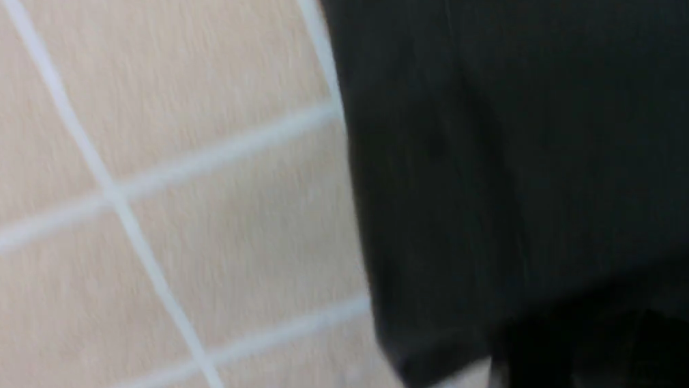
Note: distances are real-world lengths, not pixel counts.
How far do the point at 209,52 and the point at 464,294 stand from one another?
68mm

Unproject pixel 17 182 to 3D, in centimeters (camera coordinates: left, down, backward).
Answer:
(6.3, -0.2, -12.1)

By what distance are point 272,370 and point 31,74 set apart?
0.251ft

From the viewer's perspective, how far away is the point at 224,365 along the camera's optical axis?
136 mm

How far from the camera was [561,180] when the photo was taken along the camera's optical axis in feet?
0.381

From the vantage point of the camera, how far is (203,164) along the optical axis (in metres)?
0.120

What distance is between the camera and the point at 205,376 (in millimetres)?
137

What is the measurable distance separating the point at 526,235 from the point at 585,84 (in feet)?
0.098

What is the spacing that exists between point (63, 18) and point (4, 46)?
12 mm

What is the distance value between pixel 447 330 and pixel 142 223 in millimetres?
66

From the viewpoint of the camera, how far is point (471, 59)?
0.359ft

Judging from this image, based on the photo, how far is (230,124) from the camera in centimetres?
11.8

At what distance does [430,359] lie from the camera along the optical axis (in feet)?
0.433

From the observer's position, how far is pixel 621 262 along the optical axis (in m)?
0.119

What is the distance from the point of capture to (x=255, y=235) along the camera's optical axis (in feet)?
0.411

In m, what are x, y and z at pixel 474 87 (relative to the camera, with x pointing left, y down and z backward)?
(-0.023, -0.019, -0.111)

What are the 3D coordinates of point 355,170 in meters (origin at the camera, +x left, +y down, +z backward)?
(-0.002, -0.005, -0.119)
